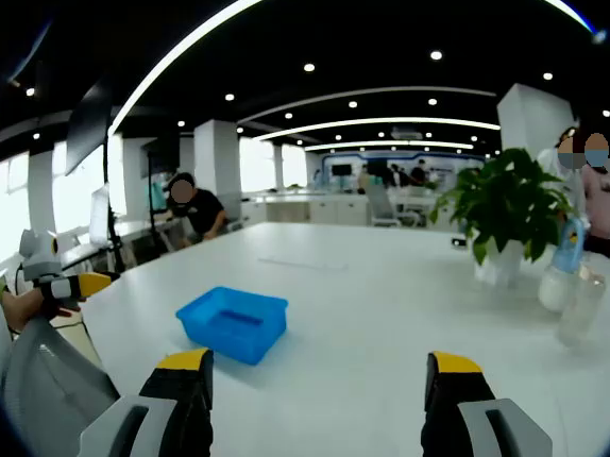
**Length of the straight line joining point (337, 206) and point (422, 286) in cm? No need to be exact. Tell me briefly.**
The real-world distance between point (337, 206) and point (422, 286) is approximately 243 centimeters.

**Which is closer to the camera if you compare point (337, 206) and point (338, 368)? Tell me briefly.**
Of the two, point (337, 206) and point (338, 368), the one nearest the camera is point (338, 368).

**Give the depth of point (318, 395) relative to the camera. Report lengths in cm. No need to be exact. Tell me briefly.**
Point (318, 395) sits 22 centimeters from the camera.

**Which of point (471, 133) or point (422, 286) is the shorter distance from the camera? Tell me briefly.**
Depth-wise, of point (471, 133) and point (422, 286), the nearer is point (422, 286).

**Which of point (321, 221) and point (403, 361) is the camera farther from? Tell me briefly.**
Of point (321, 221) and point (403, 361), the one with the larger depth is point (321, 221).

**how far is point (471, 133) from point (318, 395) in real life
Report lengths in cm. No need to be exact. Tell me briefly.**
Point (318, 395) and point (471, 133) sit about 562 centimeters from each other.

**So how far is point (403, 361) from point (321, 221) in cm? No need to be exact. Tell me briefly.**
Straight-line distance, point (403, 361) to point (321, 221): 279 centimeters.

